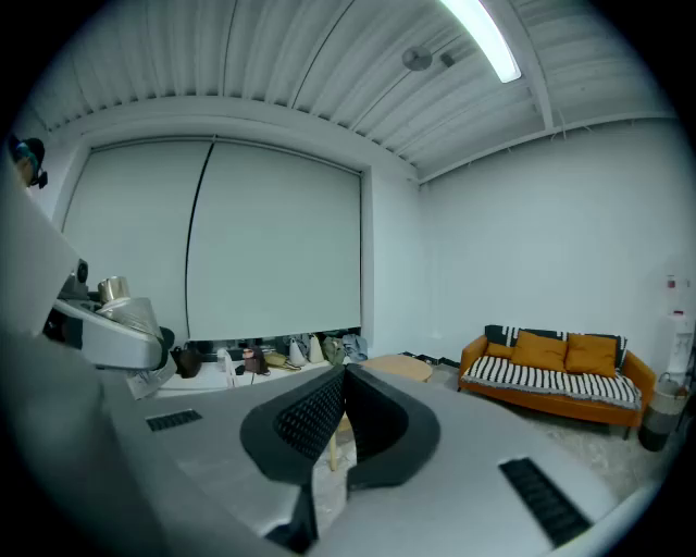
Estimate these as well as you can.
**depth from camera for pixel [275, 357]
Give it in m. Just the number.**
1.33

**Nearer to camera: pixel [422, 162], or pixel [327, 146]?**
pixel [327, 146]

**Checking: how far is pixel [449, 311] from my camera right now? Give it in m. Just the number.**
2.01

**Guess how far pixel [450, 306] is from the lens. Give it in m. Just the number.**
2.00

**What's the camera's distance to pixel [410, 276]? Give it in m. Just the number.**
2.08

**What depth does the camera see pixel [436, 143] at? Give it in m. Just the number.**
1.63

